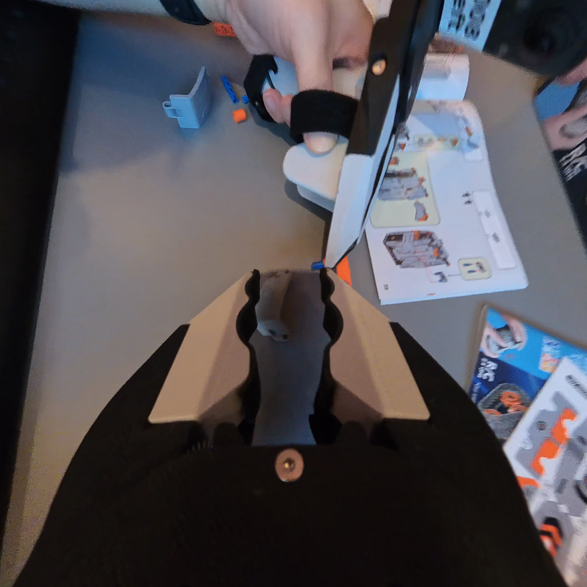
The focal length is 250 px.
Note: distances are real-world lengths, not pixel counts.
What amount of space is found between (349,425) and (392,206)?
0.601 ft

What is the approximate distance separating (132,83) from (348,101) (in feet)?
0.604

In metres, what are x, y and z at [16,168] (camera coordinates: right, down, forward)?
(-0.171, -0.078, 0.153)

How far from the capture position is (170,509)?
0.145 ft

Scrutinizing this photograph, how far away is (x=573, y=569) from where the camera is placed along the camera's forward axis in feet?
0.489

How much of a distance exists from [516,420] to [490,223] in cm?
15.0

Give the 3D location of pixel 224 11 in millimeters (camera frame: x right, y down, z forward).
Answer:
(-43, -175, 153)

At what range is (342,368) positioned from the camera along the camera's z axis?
0.076 meters

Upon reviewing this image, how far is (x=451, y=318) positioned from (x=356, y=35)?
0.627ft

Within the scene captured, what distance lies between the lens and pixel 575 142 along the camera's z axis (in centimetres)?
21.5

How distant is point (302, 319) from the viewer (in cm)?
16.9

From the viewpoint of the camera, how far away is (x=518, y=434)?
0.539 ft

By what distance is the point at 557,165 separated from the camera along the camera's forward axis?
229 millimetres

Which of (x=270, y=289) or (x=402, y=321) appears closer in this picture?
(x=270, y=289)

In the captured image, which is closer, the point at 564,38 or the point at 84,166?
the point at 564,38

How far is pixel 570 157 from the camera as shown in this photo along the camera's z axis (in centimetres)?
22.0

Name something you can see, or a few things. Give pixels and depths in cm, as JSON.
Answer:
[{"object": "small orange bush", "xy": [239, 115], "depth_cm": 19.6}]

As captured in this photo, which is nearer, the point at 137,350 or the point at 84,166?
the point at 137,350
